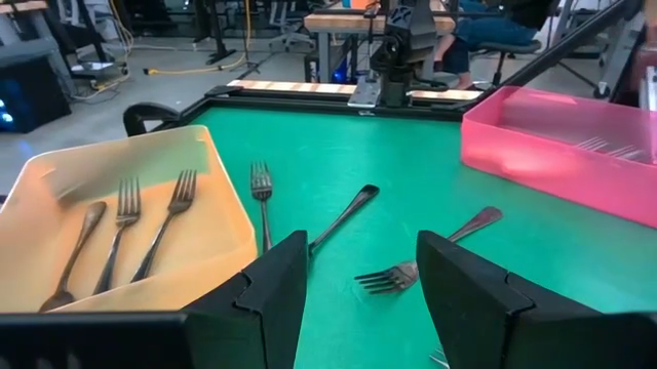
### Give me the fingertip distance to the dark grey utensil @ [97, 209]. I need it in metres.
0.379 m away.

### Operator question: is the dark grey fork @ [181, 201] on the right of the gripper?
no

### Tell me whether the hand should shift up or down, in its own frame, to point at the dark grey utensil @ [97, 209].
Shift down.

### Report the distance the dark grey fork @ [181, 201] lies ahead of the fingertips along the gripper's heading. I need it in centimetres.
About 25.7 cm along the axis.

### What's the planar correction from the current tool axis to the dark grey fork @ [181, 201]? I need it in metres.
Move the gripper 0.185 m to the left and 0.090 m down.

